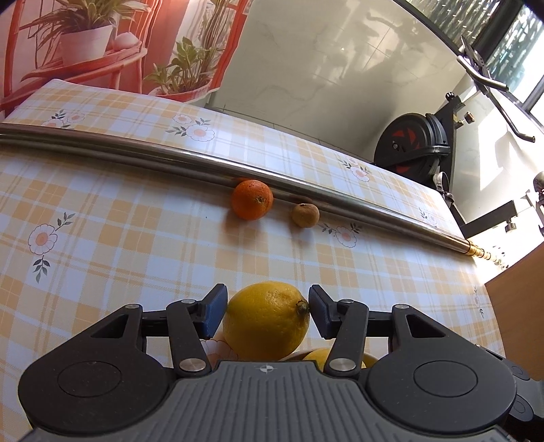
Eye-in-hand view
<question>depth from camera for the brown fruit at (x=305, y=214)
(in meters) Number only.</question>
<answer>0.261</answer>
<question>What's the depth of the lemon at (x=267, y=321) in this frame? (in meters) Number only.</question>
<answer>0.132</answer>
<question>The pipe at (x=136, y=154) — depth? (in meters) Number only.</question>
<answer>0.222</answer>
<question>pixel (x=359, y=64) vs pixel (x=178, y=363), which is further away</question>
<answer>pixel (x=359, y=64)</answer>
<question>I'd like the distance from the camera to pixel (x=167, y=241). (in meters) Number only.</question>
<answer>0.206</answer>
